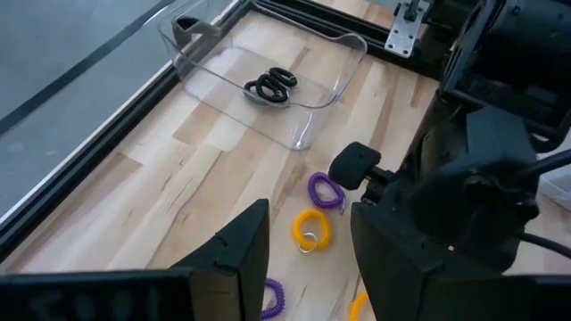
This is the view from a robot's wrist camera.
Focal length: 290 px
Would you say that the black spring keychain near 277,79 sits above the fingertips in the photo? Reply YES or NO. YES.
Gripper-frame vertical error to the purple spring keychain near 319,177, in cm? down by 10.3
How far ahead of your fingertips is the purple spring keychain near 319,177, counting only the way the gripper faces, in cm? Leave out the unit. 27.9
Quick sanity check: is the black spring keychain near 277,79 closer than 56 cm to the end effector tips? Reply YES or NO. YES.
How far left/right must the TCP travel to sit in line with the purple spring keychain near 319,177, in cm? right by 3.3
